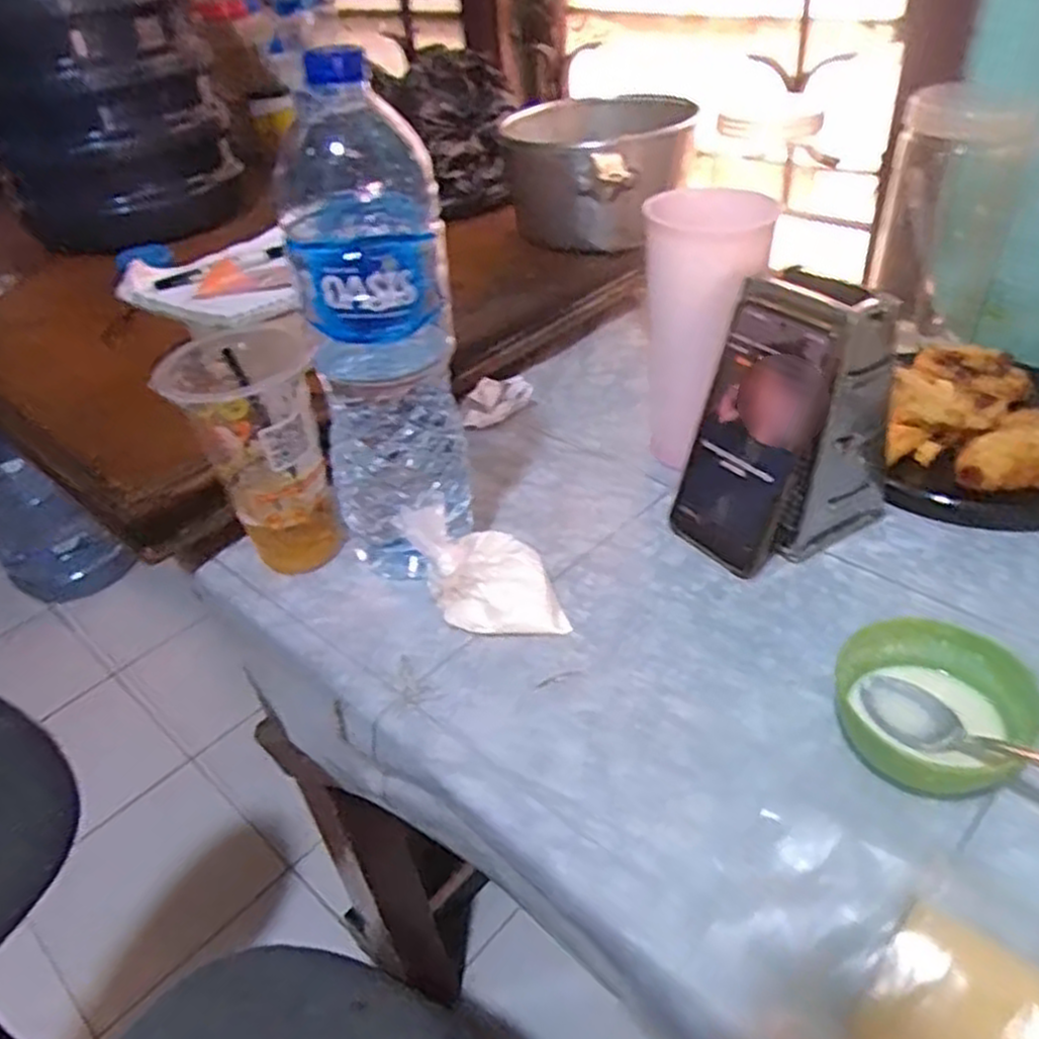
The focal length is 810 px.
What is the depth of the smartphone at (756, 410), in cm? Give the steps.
Opposite edges: (804, 293), (718, 562)
Actual span parallel to the image plane ≈ 18.1 cm
Span in the image = sqrt((804 - 718)^2 + (562 - 293)^2) = 282 px
Distance from the camera = focal length * actual span / span in the image = 810 * 18.1 / 282 = 52.0 cm
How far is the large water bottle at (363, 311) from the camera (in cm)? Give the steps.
Opposite edges: (334, 44), (411, 578)
Actual span parallel to the image plane ≈ 32.0 cm
Span in the image = sqrt((411 - 334)^2 + (578 - 44)^2) = 540 px
Distance from the camera = focal length * actual span / span in the image = 810 * 32.0 / 540 = 48.0 cm
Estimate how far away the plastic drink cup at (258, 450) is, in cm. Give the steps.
Opposite edges: (237, 328), (280, 574)
Actual span parallel to the image plane ≈ 16.9 cm
Span in the image = sqrt((280 - 237)^2 + (574 - 328)^2) = 250 px
Distance from the camera = focal length * actual span / span in the image = 810 * 16.9 / 250 = 54.8 cm
